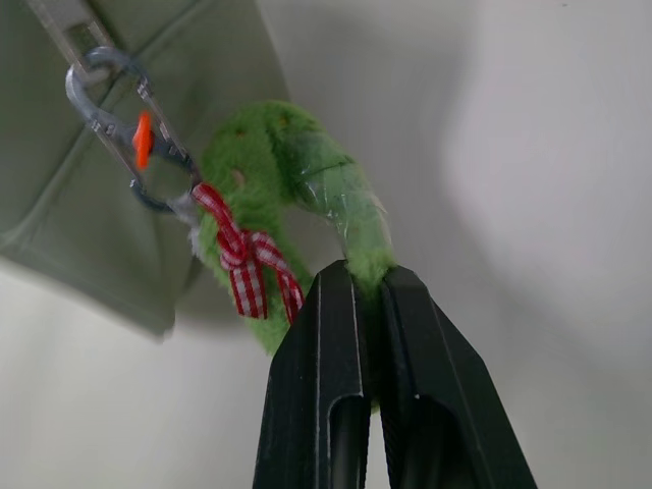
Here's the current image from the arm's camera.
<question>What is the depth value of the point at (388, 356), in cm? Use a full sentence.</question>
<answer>The z-distance from the camera to the point at (388, 356) is 6.8 centimetres.</answer>
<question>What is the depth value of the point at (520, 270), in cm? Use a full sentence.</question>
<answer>The z-distance from the camera to the point at (520, 270) is 12.3 centimetres.</answer>
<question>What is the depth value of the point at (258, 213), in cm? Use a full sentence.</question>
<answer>The z-distance from the camera to the point at (258, 213) is 9.8 centimetres.</answer>
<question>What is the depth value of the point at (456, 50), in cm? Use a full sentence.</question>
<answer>The z-distance from the camera to the point at (456, 50) is 15.8 centimetres.</answer>
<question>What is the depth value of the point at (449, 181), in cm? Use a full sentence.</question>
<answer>The z-distance from the camera to the point at (449, 181) is 13.9 centimetres.</answer>
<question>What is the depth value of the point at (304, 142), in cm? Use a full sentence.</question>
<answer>The z-distance from the camera to the point at (304, 142) is 11.0 centimetres.</answer>
